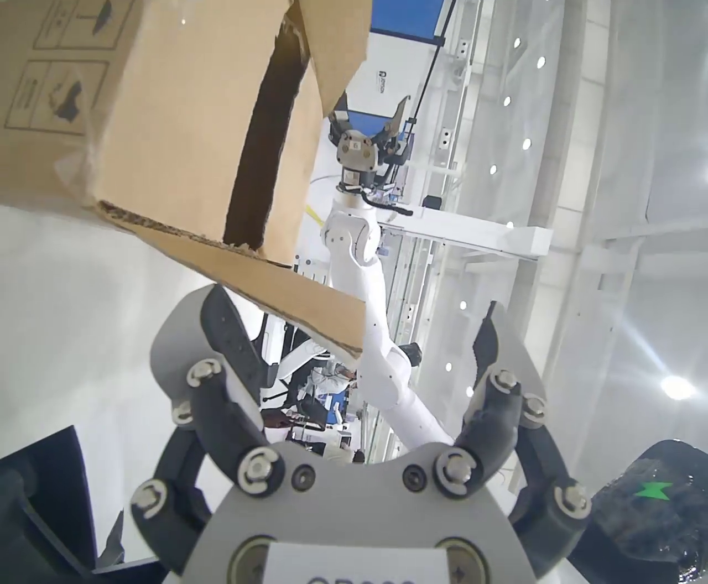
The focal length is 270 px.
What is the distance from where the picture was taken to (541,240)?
22.454 feet

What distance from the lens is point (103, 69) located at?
93mm

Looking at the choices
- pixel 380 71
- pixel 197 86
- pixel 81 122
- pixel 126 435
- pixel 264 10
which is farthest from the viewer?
pixel 380 71

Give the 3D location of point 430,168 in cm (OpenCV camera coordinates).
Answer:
(190.0, -338.4, 722.0)

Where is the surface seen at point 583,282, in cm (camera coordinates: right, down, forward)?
(610.3, -24.2, 702.8)

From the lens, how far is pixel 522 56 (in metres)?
6.487

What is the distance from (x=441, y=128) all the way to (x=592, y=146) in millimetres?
3845

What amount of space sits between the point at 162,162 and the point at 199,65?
5.8 cm

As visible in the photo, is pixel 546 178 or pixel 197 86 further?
pixel 546 178

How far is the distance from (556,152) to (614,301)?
4163 mm

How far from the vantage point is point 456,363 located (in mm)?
8442

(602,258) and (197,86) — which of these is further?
(602,258)

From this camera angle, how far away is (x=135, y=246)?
0.998ft

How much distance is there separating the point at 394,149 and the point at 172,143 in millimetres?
343

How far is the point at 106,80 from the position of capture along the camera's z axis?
93 mm

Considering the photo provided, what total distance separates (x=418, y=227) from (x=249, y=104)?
24.148 feet

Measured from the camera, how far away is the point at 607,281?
21.965ft

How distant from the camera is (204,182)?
16.7 centimetres

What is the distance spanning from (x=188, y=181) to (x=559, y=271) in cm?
899.9

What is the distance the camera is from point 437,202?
7669 mm

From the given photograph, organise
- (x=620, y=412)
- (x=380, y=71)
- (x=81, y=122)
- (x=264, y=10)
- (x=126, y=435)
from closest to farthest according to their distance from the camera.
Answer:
(x=81, y=122) → (x=264, y=10) → (x=126, y=435) → (x=380, y=71) → (x=620, y=412)

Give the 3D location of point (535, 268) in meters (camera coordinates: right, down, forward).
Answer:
(5.015, -0.670, 7.513)

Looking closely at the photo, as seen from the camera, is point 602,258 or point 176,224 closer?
point 176,224
